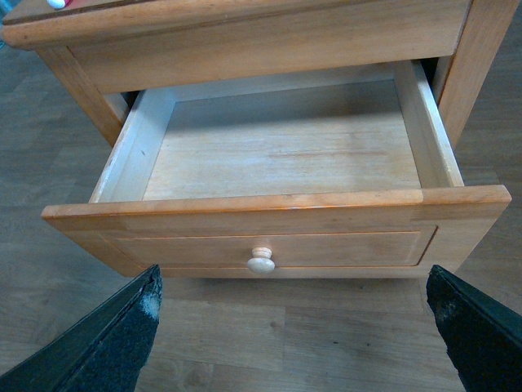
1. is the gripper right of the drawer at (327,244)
no
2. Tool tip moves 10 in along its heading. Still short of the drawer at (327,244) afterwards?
no
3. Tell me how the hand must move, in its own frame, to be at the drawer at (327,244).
1.9 in to the right, then 4.0 in down, then 5.7 in forward
